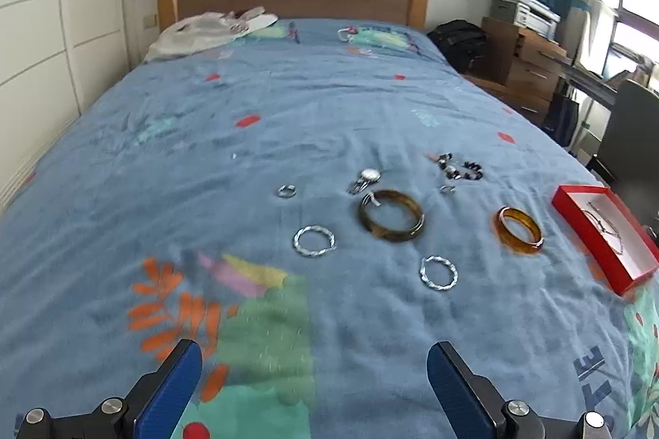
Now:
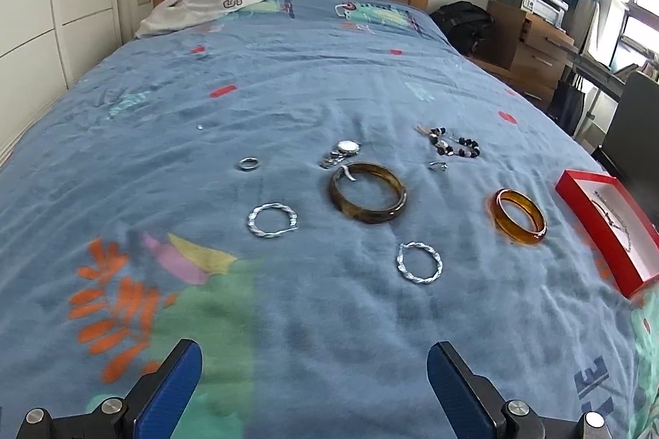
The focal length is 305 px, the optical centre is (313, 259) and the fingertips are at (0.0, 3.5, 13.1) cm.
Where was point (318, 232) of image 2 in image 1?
[354, 250]
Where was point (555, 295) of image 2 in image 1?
[553, 296]
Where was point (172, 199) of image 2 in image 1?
[220, 223]
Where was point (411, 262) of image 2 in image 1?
[432, 273]
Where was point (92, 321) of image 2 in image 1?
[155, 332]
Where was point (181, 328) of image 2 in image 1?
[246, 334]
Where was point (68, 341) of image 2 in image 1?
[129, 351]
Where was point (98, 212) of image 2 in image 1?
[148, 234]
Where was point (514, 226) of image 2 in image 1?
[515, 239]
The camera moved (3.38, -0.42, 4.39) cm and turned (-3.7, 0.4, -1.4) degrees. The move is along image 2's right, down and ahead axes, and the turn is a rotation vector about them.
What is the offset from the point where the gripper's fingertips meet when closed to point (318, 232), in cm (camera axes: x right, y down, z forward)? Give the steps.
Same point in image 1: (354, 250)
Lens distortion: small
With the camera's turn undone = (354, 250) rotated by (3.7, -0.4, 1.4) degrees = (352, 231)
Parallax in x = 352 - 318 = 34 px
Pixels from centre = 352 - 313 = 39 px
Depth = (focal length × move right - pixels from centre × move ahead) / parallax = (305 × 3.38 - 39 × 4.39) / 34 = (1030.9 - 171.21) / 34 = 859.69 / 34 = 25.3 cm
Right of the camera = (x - centre x) × depth / focal length = (318 - 313) × 25.3 / 305 = 0.4 cm
Down from the camera = (y - centre y) × depth / focal length = (232 - 259) × 25.3 / 305 = -2.2 cm
Offset = (right, down, depth) - fingertips = (0.4, -2.2, 25.3) - (0.0, 3.5, 13.1) = (0.4, -5.7, 12.2) cm
If I closed now, would that point be between the fingertips? no
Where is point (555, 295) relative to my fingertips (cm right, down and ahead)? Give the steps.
Same point in image 1: (553, 296)
Lens distortion: too large to triangulate
Depth ≈ 21.9 cm
Right of the camera ≈ 22.8 cm
Down from the camera ≈ 3.4 cm
Offset = (right, down, depth) - fingertips = (22.8, 3.4, 21.9) - (0.0, 3.5, 13.1) = (22.8, -0.1, 8.8) cm
If I closed now, would that point be between the fingertips? no
